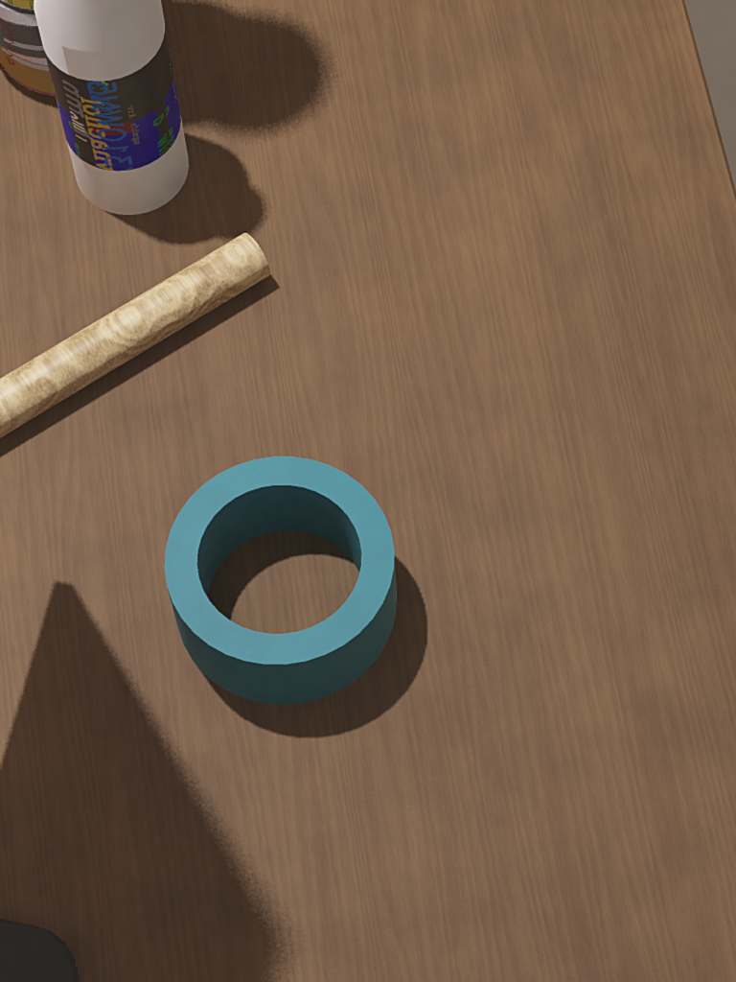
<question>Measure how far pixel x=18, y=377 and pixel x=674, y=461 are from each other. Answer in inches. No need to be exact. Number only.</question>
<answer>13</answer>
<question>Find the depth of pixel x=402, y=617. Answer in inches. No need to be exact. Number only.</question>
<answer>45</answer>
<question>what is distance of pixel x=61, y=107 to the camera
Answer in inches. No need to be exact. Number only.</question>
<answer>47</answer>
<question>What's the depth of pixel x=391, y=759 in this frame, in inches? No need to be exact. Number only.</question>
<answer>44</answer>
<question>Distance from pixel x=639, y=971 to pixel x=647, y=44, in inches? No need to be exact. Number only.</question>
<answer>20</answer>
